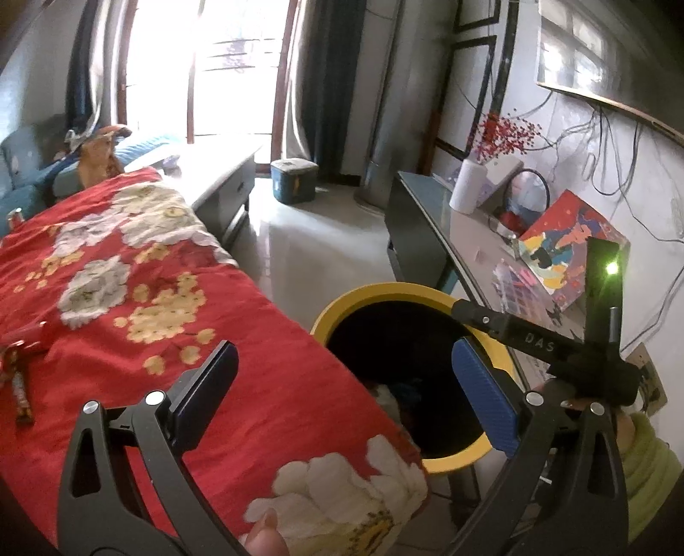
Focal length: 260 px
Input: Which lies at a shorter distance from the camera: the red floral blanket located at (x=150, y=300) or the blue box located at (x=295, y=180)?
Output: red floral blanket
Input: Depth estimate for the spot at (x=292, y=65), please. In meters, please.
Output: 1.4
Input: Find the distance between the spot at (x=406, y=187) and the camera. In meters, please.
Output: 1.0
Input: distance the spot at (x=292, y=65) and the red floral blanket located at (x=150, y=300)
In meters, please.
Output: 1.9
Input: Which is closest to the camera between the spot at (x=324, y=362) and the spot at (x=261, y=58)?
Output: spot at (x=324, y=362)
